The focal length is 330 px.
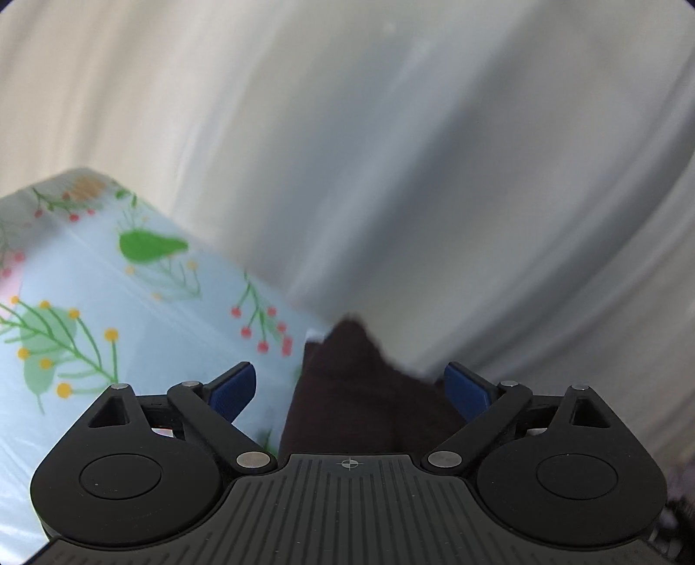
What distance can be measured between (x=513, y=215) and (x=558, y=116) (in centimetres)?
14.1

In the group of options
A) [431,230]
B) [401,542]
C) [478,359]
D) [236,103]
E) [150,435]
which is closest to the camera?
[401,542]

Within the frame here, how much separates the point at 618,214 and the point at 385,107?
13.14 inches

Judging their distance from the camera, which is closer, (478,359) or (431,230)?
(431,230)

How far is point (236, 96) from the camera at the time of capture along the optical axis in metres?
0.297

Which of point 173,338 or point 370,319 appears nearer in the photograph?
point 173,338

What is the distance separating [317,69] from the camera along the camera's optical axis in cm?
28.1

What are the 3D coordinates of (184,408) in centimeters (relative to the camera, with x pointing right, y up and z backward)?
(-4.7, -3.5, -7.6)

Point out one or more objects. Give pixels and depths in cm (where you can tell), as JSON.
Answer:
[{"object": "floral sheet", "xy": [87, 283], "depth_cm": 23.0}, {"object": "dark garment", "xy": [365, 391]}, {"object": "pale curtain", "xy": [391, 152], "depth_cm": 32.8}]

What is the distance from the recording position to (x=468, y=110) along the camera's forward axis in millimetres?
293

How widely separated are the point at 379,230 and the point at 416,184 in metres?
0.071

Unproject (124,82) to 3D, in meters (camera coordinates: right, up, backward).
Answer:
(-0.294, 0.263, -0.269)

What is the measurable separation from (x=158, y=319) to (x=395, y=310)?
306mm

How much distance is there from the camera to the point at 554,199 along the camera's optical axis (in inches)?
13.01

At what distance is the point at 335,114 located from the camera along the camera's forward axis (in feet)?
1.017

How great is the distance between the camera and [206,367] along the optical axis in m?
0.258

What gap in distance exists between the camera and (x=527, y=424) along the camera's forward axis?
0.079 metres

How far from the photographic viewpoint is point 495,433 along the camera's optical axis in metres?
0.067
